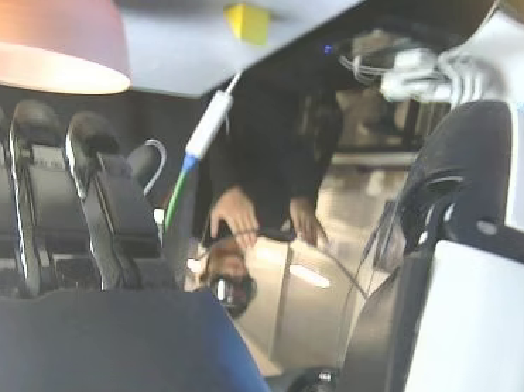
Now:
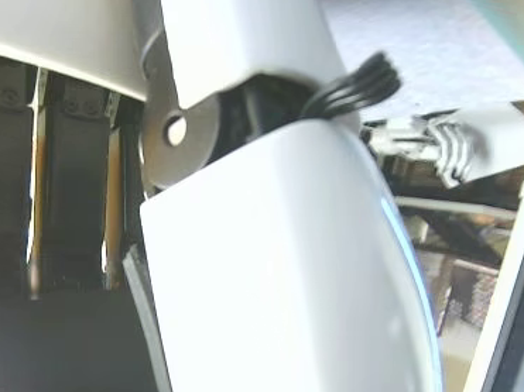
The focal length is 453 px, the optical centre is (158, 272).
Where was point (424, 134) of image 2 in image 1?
[435, 70]
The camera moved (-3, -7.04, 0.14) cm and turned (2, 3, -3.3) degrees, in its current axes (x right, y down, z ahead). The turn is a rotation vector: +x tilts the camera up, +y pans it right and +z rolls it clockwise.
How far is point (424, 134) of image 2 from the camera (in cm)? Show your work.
Match in image 1: (435, 70)
Lens distortion: too large to triangulate
Estimated depth ≈ 118.1 cm
